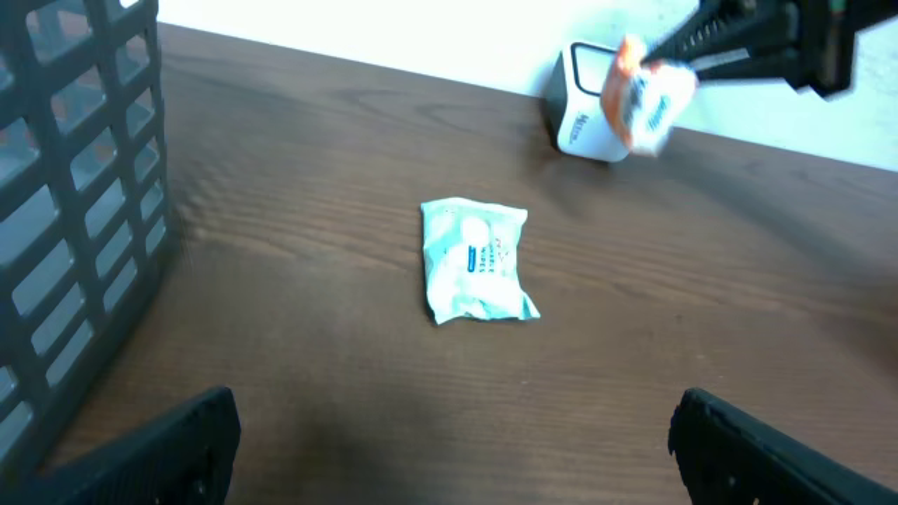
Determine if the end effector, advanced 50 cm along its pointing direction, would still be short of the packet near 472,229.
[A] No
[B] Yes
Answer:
[A]
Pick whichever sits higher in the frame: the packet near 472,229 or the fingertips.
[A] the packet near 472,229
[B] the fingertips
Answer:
[A]
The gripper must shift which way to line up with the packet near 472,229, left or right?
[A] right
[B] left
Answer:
[A]
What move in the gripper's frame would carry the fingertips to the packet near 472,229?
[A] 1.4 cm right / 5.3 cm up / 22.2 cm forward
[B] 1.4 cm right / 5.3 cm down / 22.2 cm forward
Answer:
[B]
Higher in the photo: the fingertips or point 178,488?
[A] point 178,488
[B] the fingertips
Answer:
[B]
